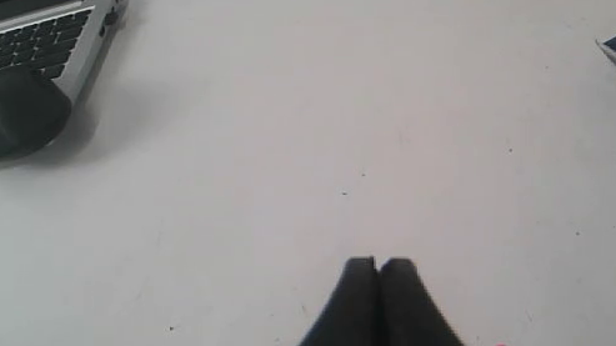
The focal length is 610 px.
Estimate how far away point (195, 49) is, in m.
0.51
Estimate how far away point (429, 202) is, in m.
0.32
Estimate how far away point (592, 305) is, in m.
0.25
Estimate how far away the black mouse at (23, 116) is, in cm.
44.6
